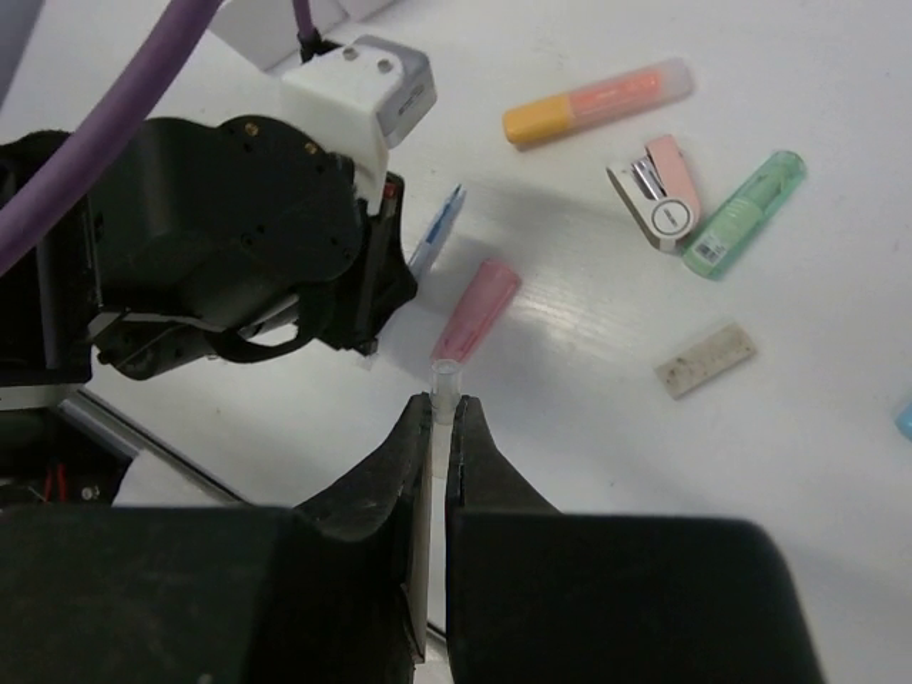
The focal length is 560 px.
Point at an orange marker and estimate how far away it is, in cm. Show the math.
Location: (622, 96)
Edge pixels: (504, 132), (690, 75)
Apparent span = sqrt((690 - 504)**2 + (132 - 75)**2) = 195 px
Actual span ~ 12.1 cm
Depth = focal length * actual span / apparent span = 560 * 12.1 / 195 = 34.7 cm
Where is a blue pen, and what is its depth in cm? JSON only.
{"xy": [422, 260], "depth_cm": 39.6}
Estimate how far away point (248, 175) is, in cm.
16.2
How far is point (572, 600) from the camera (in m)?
0.031
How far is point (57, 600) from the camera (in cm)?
3.1
